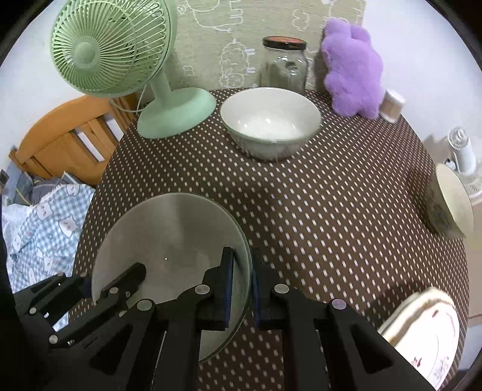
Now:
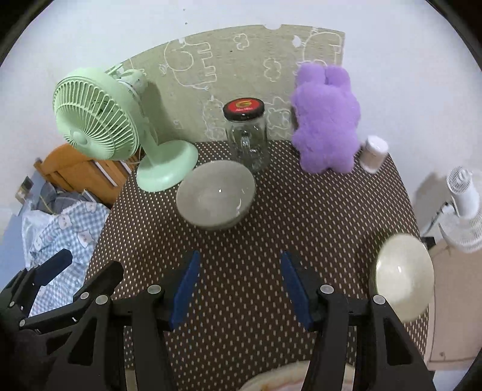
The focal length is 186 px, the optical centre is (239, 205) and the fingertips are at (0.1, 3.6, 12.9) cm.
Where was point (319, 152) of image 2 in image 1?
[355, 95]
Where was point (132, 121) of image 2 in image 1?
[169, 17]
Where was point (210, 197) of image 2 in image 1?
[258, 125]
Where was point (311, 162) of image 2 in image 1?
[346, 103]
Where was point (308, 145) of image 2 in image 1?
[344, 87]
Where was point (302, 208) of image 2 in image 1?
[345, 146]
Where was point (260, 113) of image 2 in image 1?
[304, 48]
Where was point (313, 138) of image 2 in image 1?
[348, 81]
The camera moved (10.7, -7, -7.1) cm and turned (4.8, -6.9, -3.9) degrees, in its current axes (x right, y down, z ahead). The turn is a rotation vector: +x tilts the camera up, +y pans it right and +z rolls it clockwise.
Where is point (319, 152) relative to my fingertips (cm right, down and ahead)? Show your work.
In image 1: (355, 95)
Lens distortion: too large to triangulate
Depth ≈ 30.6 cm
Right of the camera ≈ 14.6 cm
Down from the camera ≈ -9.5 cm
Offset = (right, down, depth) - fingertips = (14.6, -9.5, 30.6) - (0.1, 3.6, 12.9) = (14.5, -13.1, 17.7) cm
Between the fingers? no
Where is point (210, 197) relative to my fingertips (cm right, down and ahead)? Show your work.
In image 1: (258, 125)
Lens distortion: small
With the camera's turn undone = (258, 125) rotated by (-4.8, 6.9, 3.9) degrees = (285, 144)
Parallax in x = 285 - 210 = 75 px
Pixels from centre = 285 - 239 = 46 px
Depth = (focal length * move right - pixels from centre * move ahead) / parallax = (186 * 10.7 - 46 * (-7.1)) / 75 = (1990.2 - (-326.6)) / 75 = 2316.8 / 75 = 30.9 cm
Right of the camera = (x - centre x) * depth / focal length = (210 - 239) * 30.9 / 186 = -4.8 cm
Down from the camera = (y - centre y) * depth / focal length = (197 - 205) * 30.9 / 186 = -1.3 cm
Offset = (right, down, depth) - fingertips = (-4.8, -1.3, 30.9) - (0.1, 3.6, 12.9) = (-4.9, -4.9, 18.0) cm
Between the fingers? no
